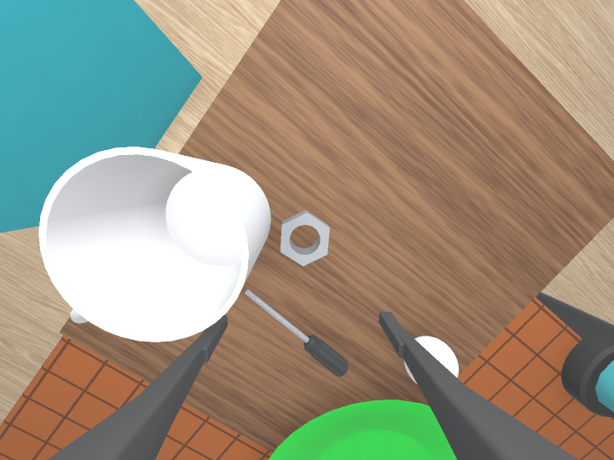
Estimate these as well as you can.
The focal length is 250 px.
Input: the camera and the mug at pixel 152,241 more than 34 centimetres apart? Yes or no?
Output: No.
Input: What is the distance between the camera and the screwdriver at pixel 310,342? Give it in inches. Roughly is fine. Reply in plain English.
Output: The screwdriver at pixel 310,342 sits 9 inches from the camera.
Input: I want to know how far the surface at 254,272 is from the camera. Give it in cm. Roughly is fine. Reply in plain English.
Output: The distance from the camera to the surface at 254,272 is 22 centimetres.
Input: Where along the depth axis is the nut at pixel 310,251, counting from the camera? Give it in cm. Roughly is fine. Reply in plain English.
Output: The nut at pixel 310,251 has a depth from the camera of 20 centimetres.
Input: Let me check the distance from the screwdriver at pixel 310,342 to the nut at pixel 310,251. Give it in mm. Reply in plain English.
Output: The screwdriver at pixel 310,342 and the nut at pixel 310,251 are 86 millimetres apart.
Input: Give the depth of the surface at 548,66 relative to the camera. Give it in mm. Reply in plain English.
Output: The surface at 548,66 has a depth from the camera of 806 millimetres.
